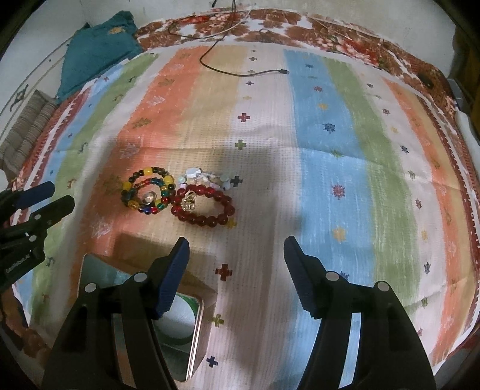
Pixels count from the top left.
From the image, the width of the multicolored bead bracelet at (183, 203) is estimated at 5.0 cm.
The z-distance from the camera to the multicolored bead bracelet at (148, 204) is 22.5 cm.
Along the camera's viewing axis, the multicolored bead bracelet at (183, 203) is 22.7 cm out.
